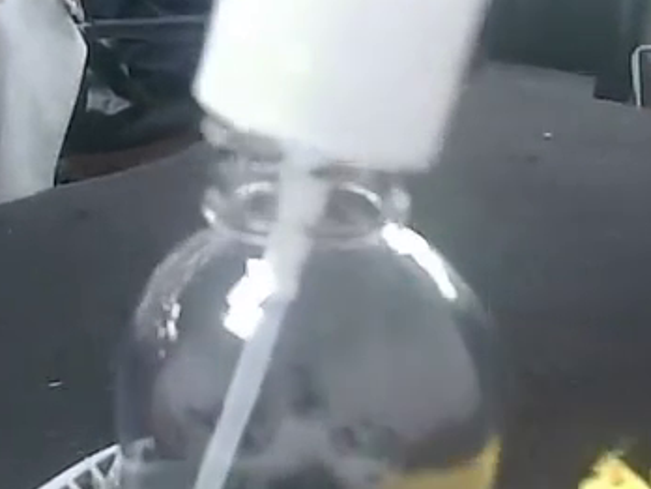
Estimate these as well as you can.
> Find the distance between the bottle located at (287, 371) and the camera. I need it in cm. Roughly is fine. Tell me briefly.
The bottle located at (287, 371) lies at roughly 9 centimeters from the camera.
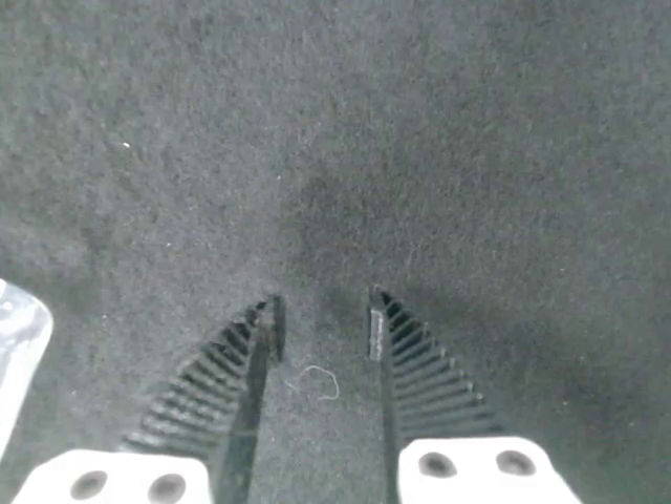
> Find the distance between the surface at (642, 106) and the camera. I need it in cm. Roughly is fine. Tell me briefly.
The surface at (642, 106) lies at roughly 13 centimeters from the camera.
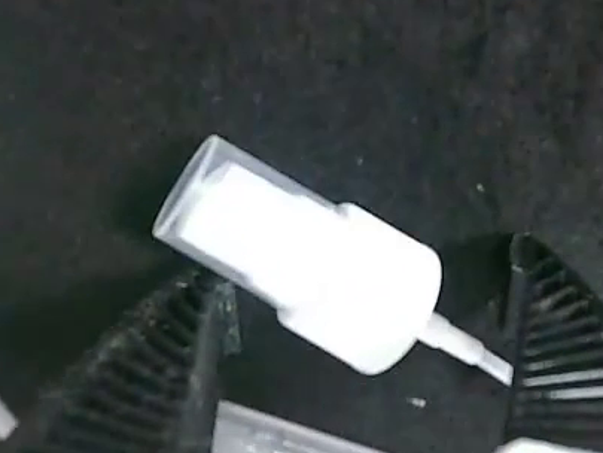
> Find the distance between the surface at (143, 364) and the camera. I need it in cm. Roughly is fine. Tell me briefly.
The surface at (143, 364) lies at roughly 10 centimeters from the camera.
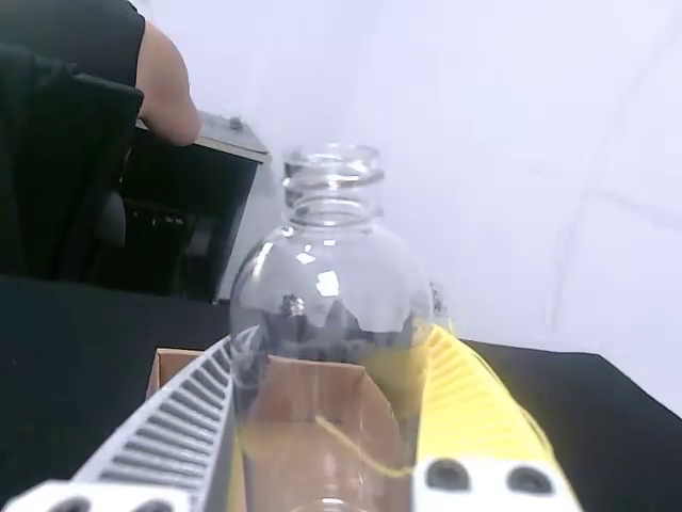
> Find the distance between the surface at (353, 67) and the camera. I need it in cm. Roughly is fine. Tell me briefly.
The surface at (353, 67) lies at roughly 160 centimeters from the camera.
